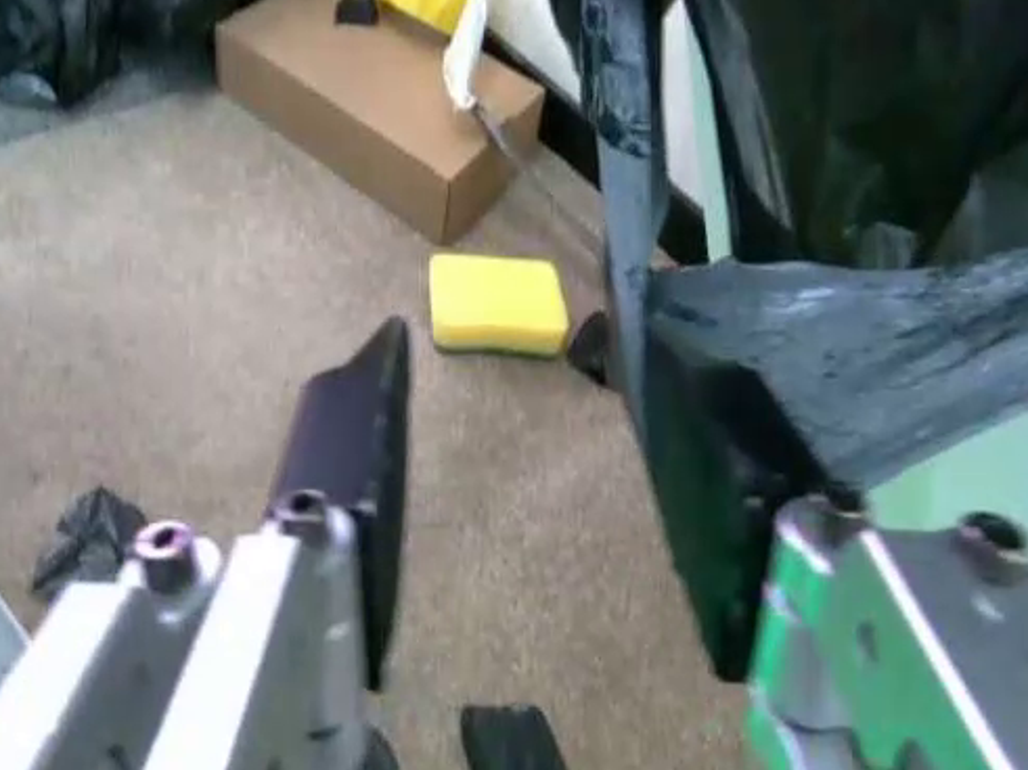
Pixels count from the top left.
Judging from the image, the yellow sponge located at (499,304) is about 0.112 m long.
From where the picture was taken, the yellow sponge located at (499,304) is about 0.562 m away.
